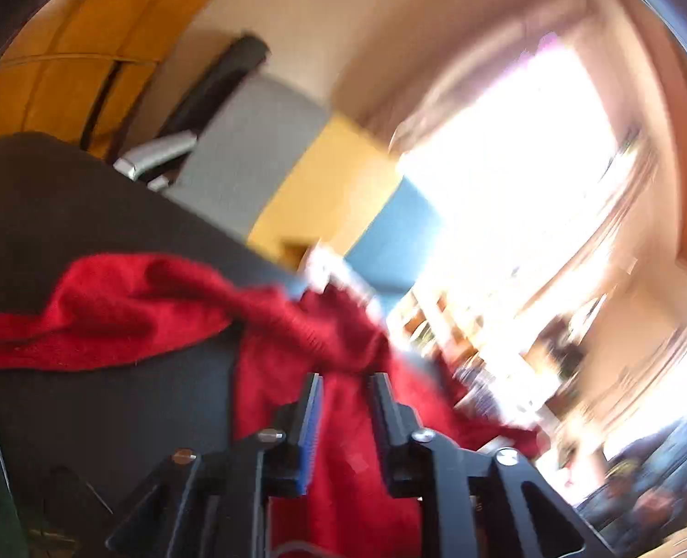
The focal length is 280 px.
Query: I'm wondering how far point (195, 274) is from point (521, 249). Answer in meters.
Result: About 2.15 m
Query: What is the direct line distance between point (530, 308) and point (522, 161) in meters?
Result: About 1.09 m
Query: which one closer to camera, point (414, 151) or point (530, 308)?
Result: Point (414, 151)
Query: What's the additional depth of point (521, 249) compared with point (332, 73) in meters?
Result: About 0.82 m
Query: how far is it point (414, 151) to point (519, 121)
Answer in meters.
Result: About 0.97 m
